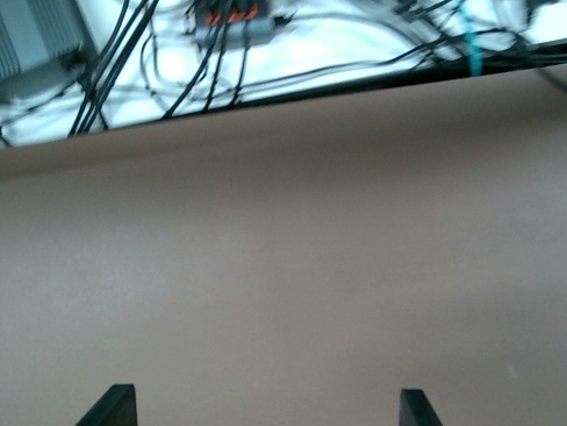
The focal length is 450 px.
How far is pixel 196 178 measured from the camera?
0.557 m

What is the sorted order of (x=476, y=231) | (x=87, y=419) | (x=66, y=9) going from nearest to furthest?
(x=87, y=419)
(x=66, y=9)
(x=476, y=231)

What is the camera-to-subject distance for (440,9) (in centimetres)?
50.6

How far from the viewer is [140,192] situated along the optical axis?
0.558 m

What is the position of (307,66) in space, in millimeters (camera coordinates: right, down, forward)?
(27, -164, 512)

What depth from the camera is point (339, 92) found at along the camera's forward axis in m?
0.518

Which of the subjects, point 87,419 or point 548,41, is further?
point 548,41

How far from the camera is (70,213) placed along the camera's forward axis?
560mm

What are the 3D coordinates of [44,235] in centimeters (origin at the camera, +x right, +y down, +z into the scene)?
(-29.1, 2.8, 55.7)

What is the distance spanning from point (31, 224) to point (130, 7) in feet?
0.932

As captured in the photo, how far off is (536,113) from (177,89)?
16.97 inches

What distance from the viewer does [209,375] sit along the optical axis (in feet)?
1.698

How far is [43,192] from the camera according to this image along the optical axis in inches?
22.30

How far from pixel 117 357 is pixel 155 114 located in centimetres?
28.5

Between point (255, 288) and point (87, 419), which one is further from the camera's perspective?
point (255, 288)

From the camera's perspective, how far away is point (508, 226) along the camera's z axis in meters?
0.523

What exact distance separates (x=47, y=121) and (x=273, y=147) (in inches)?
10.13

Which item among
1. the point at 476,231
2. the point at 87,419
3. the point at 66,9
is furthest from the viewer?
the point at 476,231

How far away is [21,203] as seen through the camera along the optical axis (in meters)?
0.566

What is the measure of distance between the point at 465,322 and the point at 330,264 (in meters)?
0.171

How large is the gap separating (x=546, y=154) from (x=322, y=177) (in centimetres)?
27.4

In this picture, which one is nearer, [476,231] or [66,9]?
[66,9]

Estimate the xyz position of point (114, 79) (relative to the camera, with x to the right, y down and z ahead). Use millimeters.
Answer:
(-190, -149, 519)
